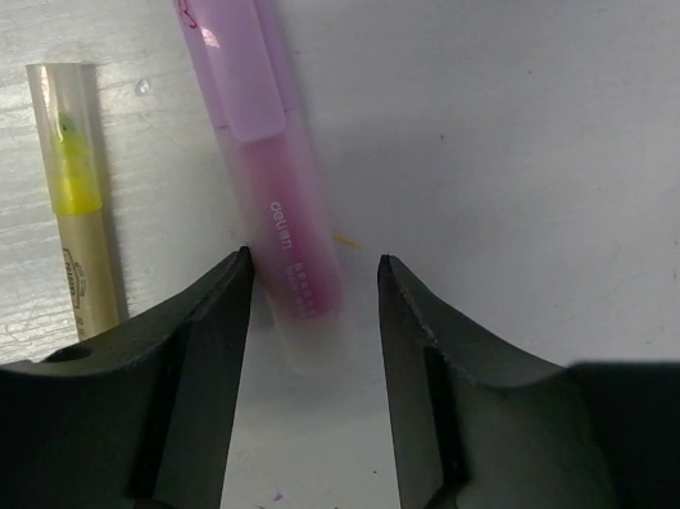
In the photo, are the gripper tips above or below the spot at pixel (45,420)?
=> above
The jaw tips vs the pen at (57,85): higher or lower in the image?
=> lower
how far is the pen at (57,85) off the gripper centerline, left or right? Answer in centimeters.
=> 6.2 to the left
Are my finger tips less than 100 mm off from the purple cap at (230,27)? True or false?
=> true
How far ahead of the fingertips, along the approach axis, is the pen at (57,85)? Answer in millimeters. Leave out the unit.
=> 17
